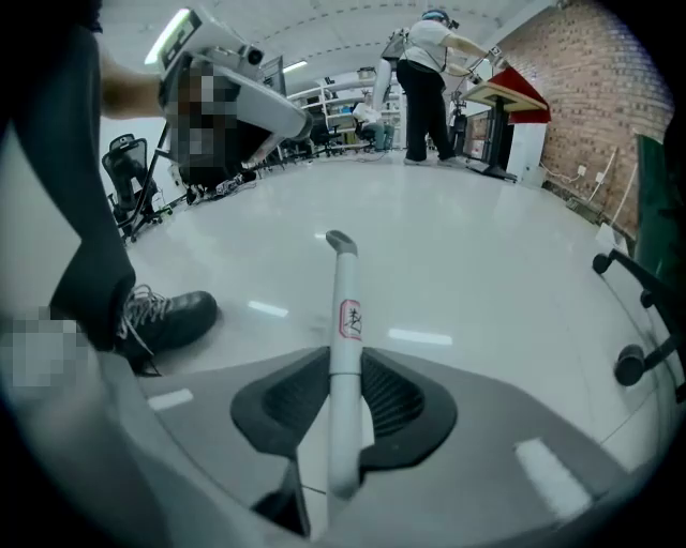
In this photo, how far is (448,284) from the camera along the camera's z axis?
230 mm

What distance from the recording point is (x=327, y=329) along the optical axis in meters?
0.20

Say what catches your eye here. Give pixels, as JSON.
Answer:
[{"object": "pole", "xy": [343, 322]}]

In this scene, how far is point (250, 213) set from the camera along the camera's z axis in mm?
585

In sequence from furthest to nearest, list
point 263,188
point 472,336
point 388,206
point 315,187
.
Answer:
point 263,188 > point 315,187 > point 388,206 > point 472,336

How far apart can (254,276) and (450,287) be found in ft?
1.15

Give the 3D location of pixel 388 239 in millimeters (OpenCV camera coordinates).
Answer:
(91, -67, 341)

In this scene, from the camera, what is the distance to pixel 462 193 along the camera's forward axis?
1.865 ft

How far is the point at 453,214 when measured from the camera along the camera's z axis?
1.344ft

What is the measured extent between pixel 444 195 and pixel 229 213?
3.108ft

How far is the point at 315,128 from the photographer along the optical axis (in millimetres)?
2646

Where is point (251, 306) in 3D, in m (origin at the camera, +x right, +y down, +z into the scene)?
(-0.157, 0.060, 0.238)

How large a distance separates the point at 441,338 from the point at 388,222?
31.1 cm

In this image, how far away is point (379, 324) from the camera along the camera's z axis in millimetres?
198

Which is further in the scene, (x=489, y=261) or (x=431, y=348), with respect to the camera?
(x=489, y=261)

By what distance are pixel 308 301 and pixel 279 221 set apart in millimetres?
354

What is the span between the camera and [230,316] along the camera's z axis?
22.5 centimetres

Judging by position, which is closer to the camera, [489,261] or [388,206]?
[489,261]
